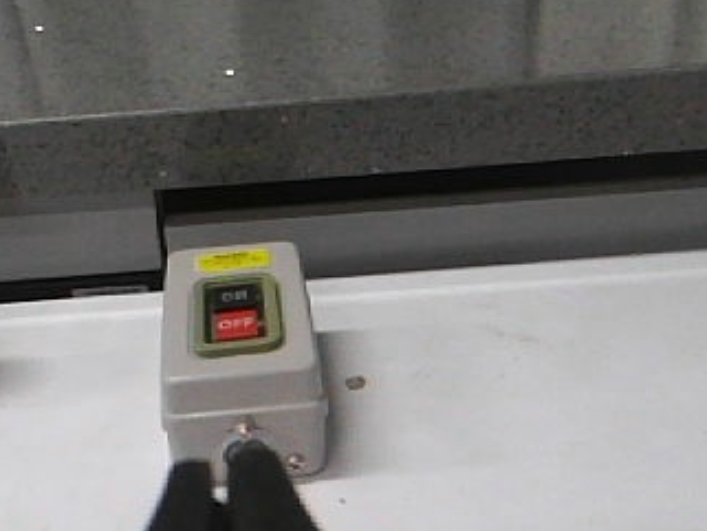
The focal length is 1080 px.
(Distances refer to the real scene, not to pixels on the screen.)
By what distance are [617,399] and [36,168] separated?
0.270m

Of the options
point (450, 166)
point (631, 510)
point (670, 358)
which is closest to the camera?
point (631, 510)

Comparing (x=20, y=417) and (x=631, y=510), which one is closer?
(x=631, y=510)

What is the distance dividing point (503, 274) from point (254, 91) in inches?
5.87

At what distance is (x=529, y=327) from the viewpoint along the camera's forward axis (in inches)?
19.45

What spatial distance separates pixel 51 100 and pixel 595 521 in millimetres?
302

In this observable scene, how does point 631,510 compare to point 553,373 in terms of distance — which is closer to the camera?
point 631,510

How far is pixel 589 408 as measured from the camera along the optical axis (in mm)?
440

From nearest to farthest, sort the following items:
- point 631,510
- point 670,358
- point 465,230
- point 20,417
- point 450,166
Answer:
point 631,510, point 20,417, point 670,358, point 450,166, point 465,230

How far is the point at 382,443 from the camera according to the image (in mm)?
421

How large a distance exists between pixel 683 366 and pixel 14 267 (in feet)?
1.020

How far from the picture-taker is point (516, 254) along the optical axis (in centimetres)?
55.1

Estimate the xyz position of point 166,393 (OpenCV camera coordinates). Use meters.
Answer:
(-0.066, 0.045, 0.378)

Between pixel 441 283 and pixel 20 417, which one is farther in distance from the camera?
pixel 441 283

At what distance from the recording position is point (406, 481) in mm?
401

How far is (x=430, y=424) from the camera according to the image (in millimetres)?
432

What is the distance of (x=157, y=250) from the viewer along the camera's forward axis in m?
0.534

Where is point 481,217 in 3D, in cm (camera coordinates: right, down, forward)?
(6.1, -2.4, 54.0)

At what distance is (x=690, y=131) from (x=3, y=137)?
1.017ft

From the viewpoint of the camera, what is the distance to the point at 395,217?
1.757 feet

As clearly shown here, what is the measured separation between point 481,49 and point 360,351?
166 mm

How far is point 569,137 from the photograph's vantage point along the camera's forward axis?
0.506m

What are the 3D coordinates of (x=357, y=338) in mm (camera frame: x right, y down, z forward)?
(2, 32, 489)
